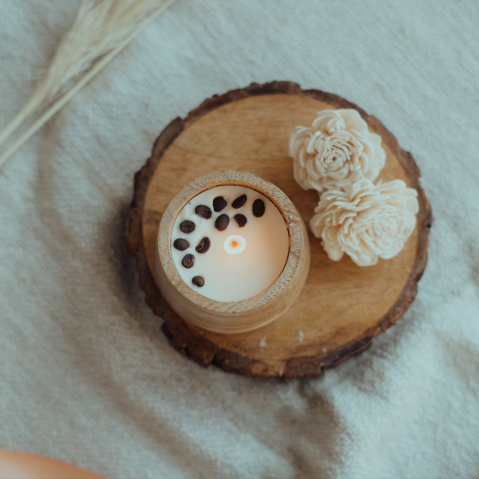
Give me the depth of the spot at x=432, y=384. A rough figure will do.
54 centimeters

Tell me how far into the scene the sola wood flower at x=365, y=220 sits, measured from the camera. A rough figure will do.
45 centimeters

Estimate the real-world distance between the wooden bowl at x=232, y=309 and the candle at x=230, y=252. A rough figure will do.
5 centimeters

